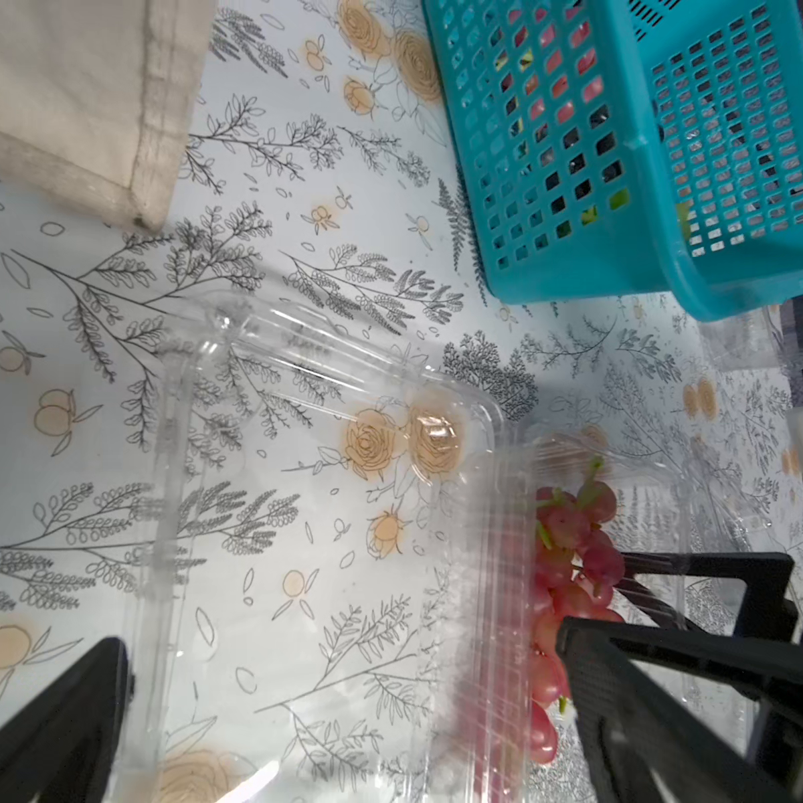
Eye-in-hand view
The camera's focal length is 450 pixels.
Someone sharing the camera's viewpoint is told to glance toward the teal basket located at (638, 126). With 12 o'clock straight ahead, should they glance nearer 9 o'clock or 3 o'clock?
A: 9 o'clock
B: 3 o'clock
B
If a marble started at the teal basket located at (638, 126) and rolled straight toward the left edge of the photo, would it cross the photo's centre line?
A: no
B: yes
B
